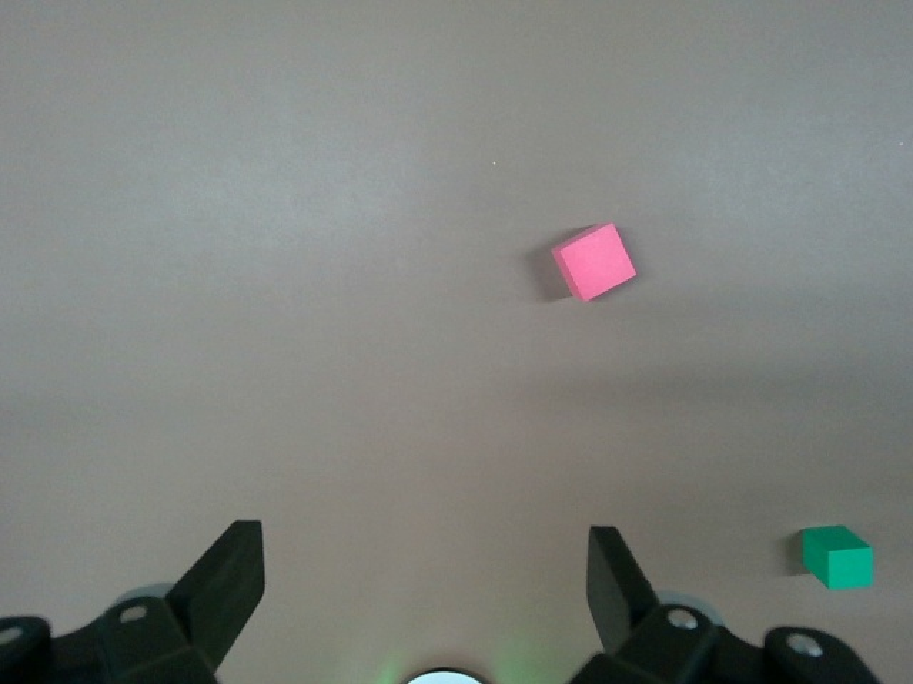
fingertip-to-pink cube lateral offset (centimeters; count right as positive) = +14.4
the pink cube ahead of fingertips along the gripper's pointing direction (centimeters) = 40.7
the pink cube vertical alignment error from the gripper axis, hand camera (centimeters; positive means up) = +11.3
